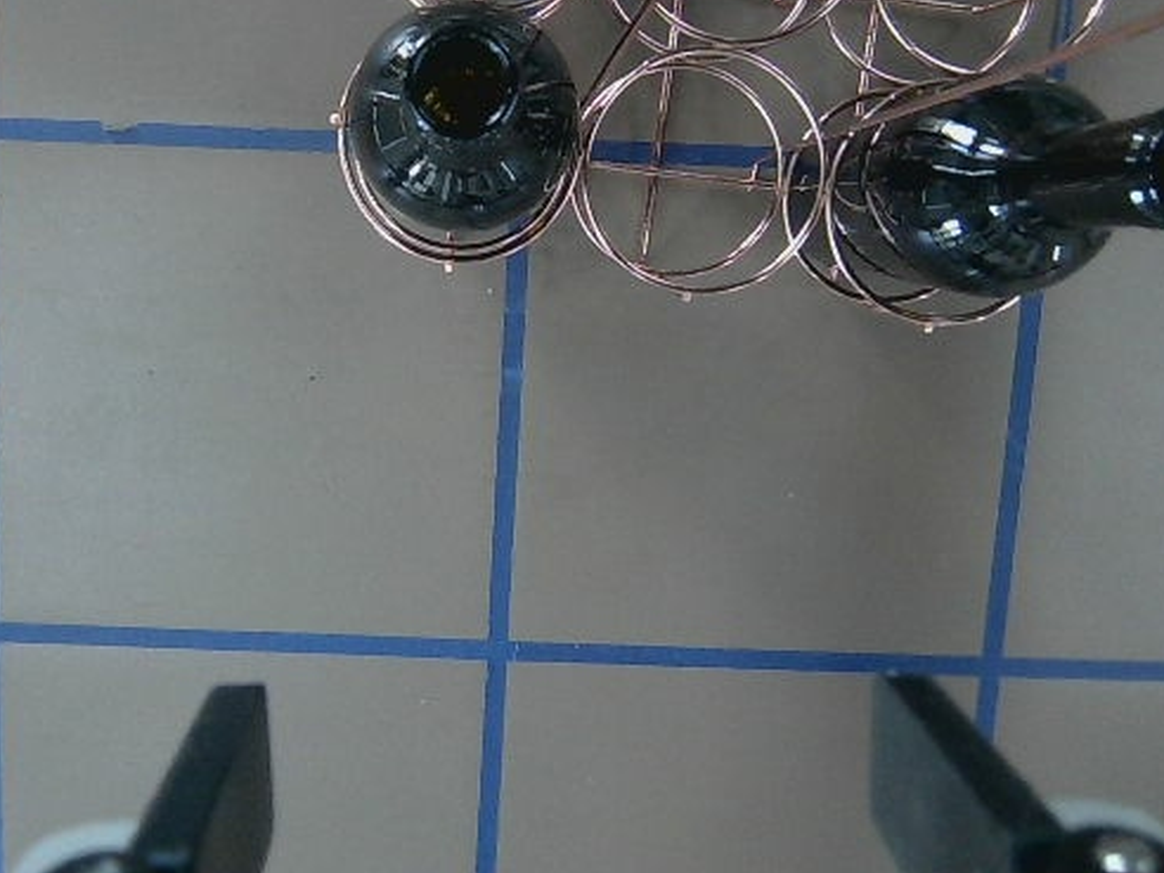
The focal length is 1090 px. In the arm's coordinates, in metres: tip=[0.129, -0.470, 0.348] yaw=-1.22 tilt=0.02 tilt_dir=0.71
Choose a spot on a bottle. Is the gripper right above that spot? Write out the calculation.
Bottle: at (460, 119)
Going straight down, the gripper lands at: (516, 377)
Offset right in the picture ≈ -0.017 m
Offset up in the picture ≈ 0.095 m
Picture right, in the arm's axes = (cos(yaw), sin(yaw)) = (cos(-1.22), sin(-1.22)) = (0.344, -0.939)
Picture up, in the arm's axes = (-sin(yaw), cos(yaw)) = (0.939, 0.344)
Move = offset right × picture right + offset up × picture up = -0.017 × (0.344, -0.939) + 0.095 × (0.939, 0.344) = (0.083, 0.049) m
Target = tip + move = (0.129, -0.470) + (0.083, 0.049) = (0.212, -0.421) m
Distance to move = √(0.083² + 0.049²) = 0.096 m
Lined up (within 0.02 m)? 0.096 ≥ 0.02, so no
